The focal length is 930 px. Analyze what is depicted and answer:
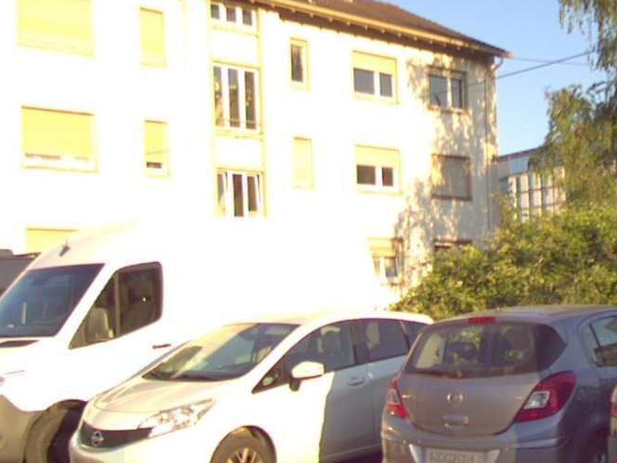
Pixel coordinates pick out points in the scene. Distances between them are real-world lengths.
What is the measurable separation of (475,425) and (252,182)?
21.2 metres

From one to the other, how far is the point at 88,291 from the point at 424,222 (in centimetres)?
2134

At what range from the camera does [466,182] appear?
31139 millimetres

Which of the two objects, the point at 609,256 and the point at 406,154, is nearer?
the point at 609,256

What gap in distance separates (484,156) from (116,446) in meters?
26.0

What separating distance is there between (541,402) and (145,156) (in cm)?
1954

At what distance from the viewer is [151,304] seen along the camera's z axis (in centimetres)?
988

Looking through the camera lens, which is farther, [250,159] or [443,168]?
[443,168]

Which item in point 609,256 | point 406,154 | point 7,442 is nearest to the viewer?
point 7,442

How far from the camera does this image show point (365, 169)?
3216cm

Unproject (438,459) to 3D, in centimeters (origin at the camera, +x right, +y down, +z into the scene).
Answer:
(92, 155, 639)

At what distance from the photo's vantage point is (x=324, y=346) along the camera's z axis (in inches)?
342

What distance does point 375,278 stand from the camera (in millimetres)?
12395

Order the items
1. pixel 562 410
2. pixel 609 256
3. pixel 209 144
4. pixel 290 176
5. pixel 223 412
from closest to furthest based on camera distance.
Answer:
pixel 562 410 < pixel 223 412 < pixel 609 256 < pixel 209 144 < pixel 290 176

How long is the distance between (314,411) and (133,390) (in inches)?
59.0

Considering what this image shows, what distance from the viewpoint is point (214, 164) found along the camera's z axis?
82.6 ft

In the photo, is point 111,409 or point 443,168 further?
point 443,168

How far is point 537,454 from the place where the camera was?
5.87m

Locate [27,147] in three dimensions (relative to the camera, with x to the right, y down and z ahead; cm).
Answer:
(-650, -185, 2281)

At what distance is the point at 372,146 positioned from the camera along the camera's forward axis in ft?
94.5

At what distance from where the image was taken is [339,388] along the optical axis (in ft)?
26.2

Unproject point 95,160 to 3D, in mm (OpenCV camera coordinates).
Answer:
(-5127, -1637, 23578)

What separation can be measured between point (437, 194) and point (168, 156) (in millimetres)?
9626
